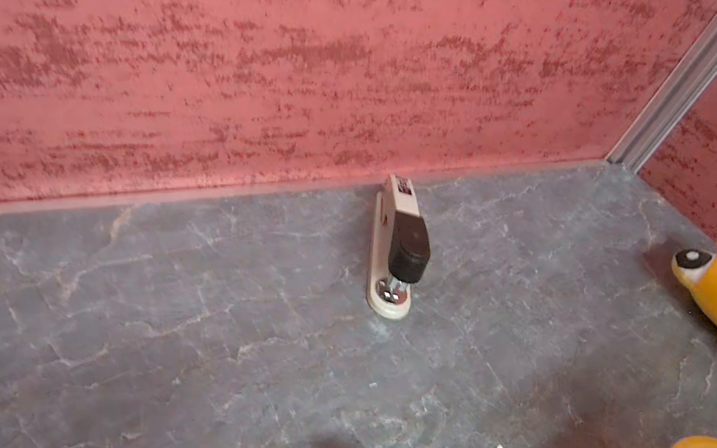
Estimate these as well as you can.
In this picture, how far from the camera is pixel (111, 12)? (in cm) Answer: Approximately 33.0 cm.
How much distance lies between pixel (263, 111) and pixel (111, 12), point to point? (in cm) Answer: Approximately 15.2 cm.
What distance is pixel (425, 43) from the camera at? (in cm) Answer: Approximately 48.6 cm.
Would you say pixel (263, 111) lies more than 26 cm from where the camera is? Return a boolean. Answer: True
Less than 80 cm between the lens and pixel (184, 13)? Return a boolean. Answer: True
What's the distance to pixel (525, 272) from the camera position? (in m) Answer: Approximately 0.502 m.
